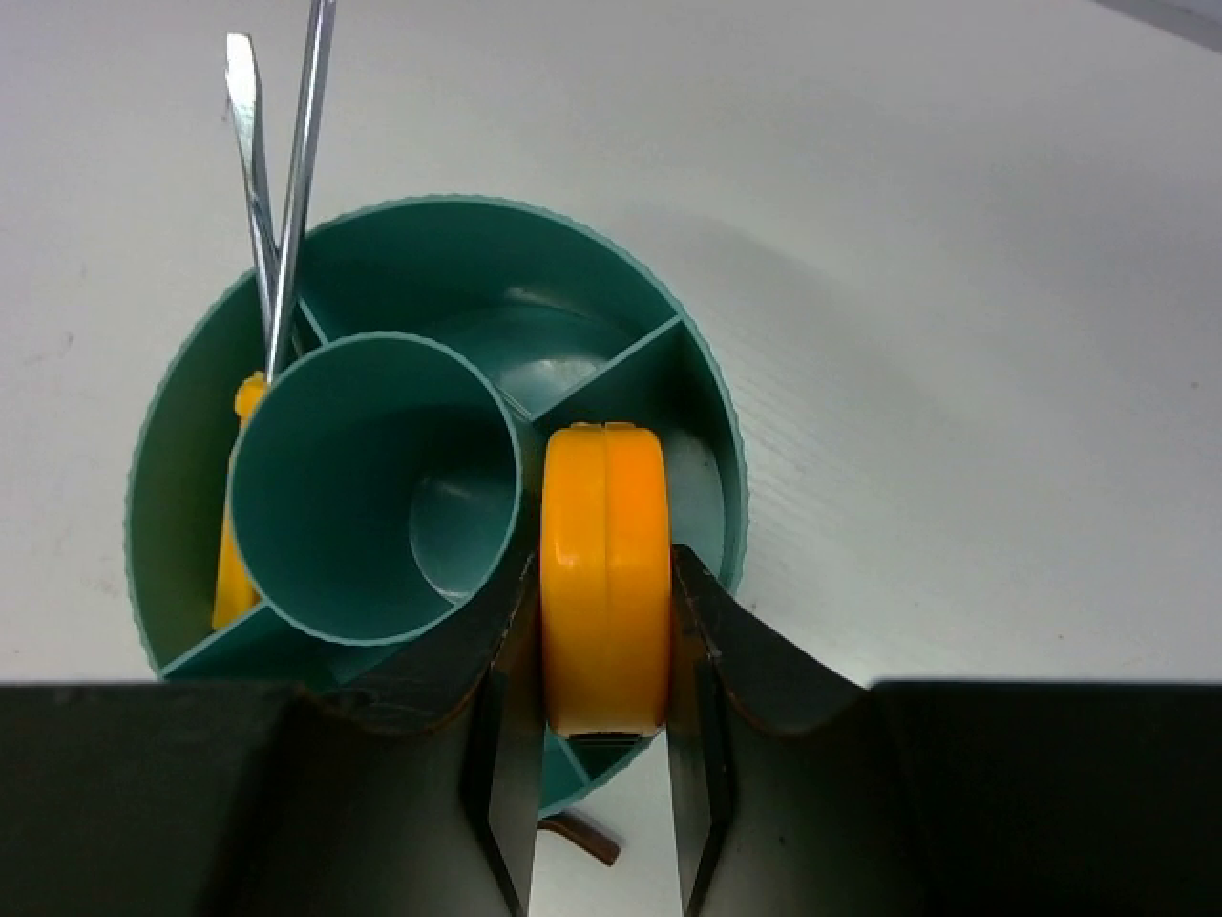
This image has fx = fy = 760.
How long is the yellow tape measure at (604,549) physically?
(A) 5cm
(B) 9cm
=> (A) 5cm
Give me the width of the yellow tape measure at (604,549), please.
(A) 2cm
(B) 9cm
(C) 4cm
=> (A) 2cm
